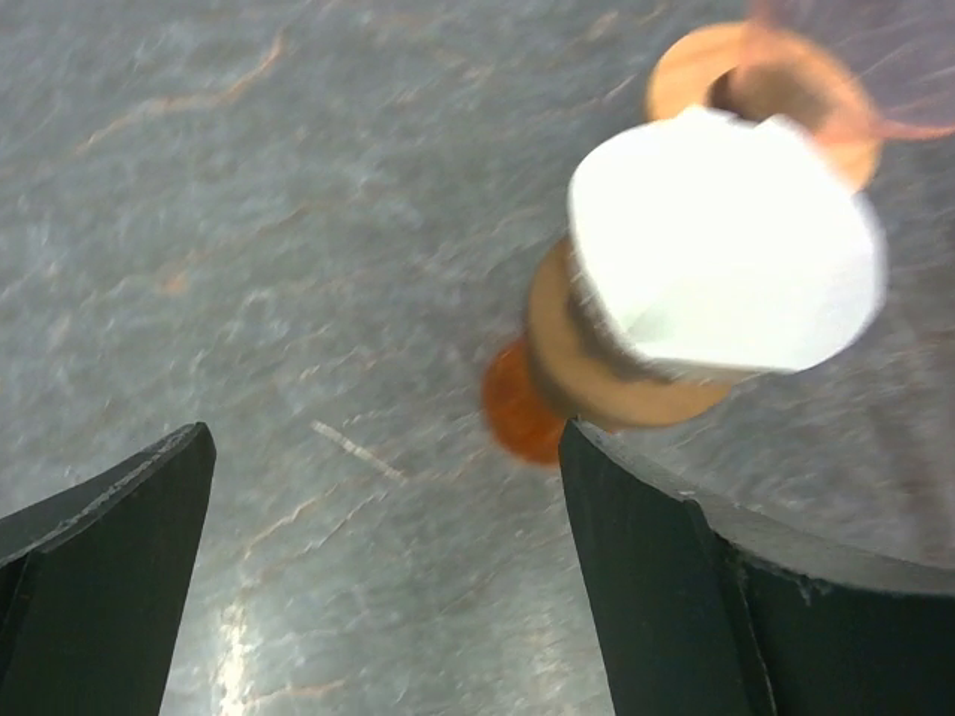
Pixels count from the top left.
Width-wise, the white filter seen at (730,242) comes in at 11 centimetres.
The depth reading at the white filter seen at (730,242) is 22 centimetres.
